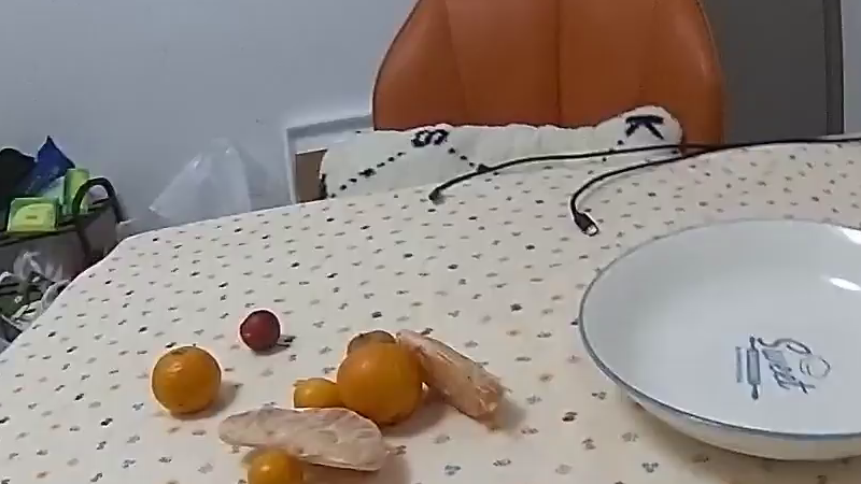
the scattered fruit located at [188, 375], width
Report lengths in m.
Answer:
0.040 meters
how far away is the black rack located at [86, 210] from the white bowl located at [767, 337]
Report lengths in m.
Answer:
1.876 meters
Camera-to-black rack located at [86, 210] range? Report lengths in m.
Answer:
1.938 meters
